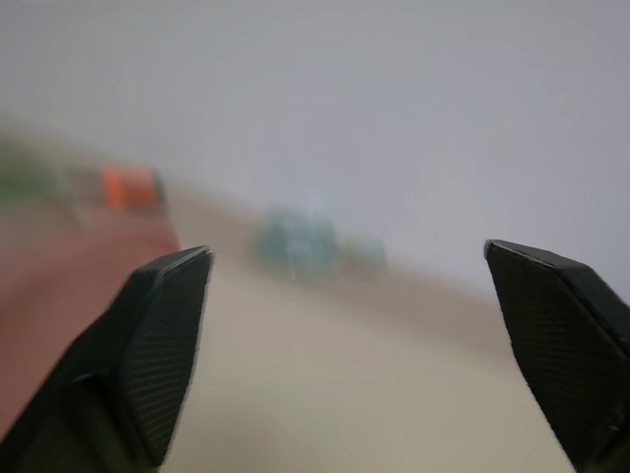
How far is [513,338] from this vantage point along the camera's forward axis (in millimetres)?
88

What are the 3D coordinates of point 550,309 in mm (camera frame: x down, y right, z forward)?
(14, 45, 72)

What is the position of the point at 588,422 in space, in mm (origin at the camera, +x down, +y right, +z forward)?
(31, 46, 64)

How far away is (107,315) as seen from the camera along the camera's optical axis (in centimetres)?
6.4

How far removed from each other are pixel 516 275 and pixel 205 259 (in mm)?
72

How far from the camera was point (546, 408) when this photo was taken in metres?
0.075

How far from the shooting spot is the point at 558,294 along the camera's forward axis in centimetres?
7.0

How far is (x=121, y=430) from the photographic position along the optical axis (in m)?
0.060

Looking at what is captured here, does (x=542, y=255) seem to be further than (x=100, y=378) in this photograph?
Yes

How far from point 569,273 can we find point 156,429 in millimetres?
79

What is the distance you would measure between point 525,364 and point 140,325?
77 mm

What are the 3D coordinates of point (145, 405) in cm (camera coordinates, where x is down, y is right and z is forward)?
(2.8, -2.7, 6.3)

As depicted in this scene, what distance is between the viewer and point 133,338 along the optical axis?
6.0 cm

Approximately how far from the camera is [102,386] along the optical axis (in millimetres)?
56

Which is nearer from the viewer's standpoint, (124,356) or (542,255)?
(124,356)

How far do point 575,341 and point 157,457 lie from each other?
7.5 centimetres

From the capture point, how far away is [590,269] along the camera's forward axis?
72 mm

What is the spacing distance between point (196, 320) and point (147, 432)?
0.090 feet

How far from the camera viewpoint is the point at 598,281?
2.74 inches
